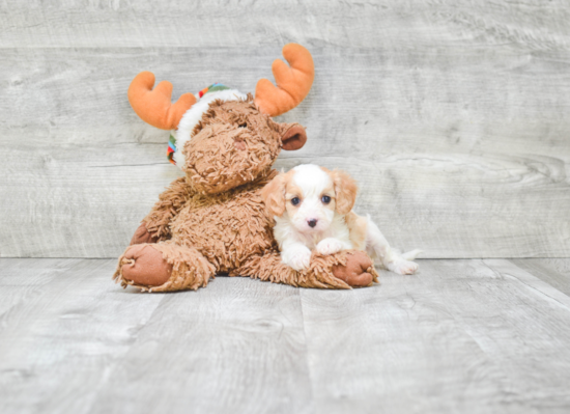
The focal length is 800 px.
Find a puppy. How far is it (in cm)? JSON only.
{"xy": [323, 218], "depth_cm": 104.2}
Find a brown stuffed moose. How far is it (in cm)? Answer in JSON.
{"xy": [226, 187], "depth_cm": 111.2}
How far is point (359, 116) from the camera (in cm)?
124.8
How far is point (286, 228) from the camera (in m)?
1.09
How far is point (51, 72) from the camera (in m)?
1.23
